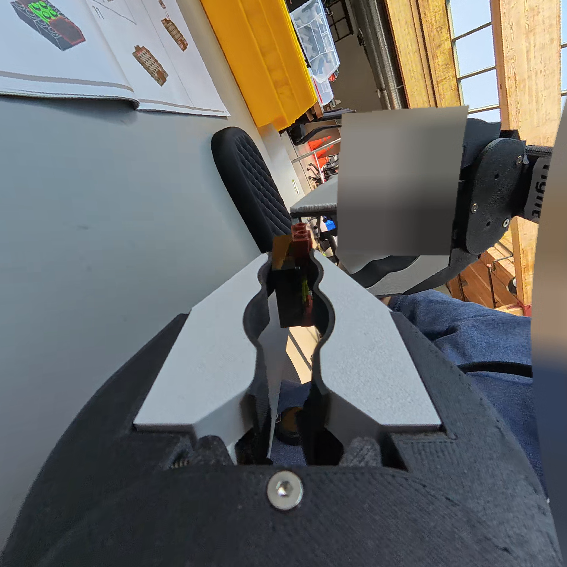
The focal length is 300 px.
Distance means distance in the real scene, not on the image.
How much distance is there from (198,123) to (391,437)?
0.31 meters

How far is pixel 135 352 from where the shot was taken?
14.4 centimetres

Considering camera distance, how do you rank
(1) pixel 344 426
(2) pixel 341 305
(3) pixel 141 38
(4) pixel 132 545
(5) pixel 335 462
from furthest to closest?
(3) pixel 141 38
(5) pixel 335 462
(2) pixel 341 305
(1) pixel 344 426
(4) pixel 132 545

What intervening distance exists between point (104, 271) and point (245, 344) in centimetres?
9.6

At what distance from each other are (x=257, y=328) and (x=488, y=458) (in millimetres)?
71

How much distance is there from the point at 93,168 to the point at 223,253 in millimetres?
116

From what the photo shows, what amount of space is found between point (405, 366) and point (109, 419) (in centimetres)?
7.0

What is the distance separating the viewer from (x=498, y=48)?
338.6cm

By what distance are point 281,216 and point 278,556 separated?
0.36m

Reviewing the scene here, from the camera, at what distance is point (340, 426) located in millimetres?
70

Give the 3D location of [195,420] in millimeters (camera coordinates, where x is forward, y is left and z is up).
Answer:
(65, 19, -30)

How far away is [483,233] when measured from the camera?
19.5cm

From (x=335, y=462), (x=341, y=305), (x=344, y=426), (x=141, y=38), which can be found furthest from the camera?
(x=141, y=38)

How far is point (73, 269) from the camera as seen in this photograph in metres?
0.13

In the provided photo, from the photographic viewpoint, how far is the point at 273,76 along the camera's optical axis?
45.7 cm

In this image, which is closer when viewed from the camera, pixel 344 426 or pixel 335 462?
pixel 344 426

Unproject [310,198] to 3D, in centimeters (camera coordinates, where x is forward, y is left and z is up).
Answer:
(14.4, -1.3, 4.1)

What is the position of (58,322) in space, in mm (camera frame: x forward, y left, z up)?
(117, 85, -15)

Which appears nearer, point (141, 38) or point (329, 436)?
point (329, 436)

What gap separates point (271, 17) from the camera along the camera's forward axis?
415mm

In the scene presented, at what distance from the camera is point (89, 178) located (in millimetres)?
151

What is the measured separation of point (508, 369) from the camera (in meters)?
0.27
